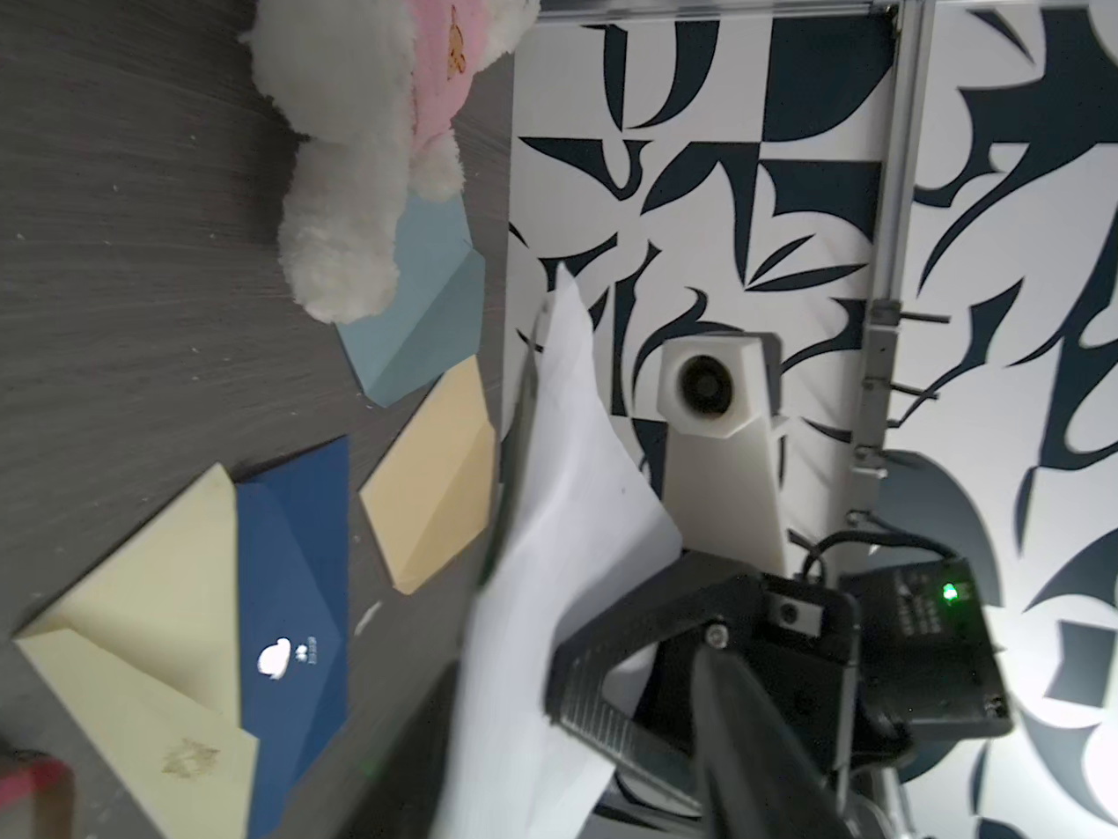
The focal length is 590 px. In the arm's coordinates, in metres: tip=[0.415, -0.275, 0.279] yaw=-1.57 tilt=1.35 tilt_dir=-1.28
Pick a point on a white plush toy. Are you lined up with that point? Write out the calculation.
White plush toy: pixel (400, 0)
Where the gripper would land if lowered straight down: left of the picture
Error right in the picture ≈ 0.162 m
Error up in the picture ≈ 0.160 m
Picture right, in the arm's axes = (cos(yaw), sin(yaw)) = (cos(-1.57), sin(-1.57)) = (0.001, -1.000)
Picture up, in the arm's axes = (-sin(yaw), cos(yaw)) = (1.000, 0.001)
Move = error right × picture right + error up × picture up = 0.162 × (0.001, -1.000) + 0.160 × (1.000, 0.001) = (0.160, -0.162) m
New position = tip + move = (0.415, -0.275) + (0.160, -0.162) = (0.575, -0.437) m
Length of the move = √(0.160² + (-0.162)²) = 0.228 m
Lined up (within 0.02 m)? 0.228 ≥ 0.02, so no
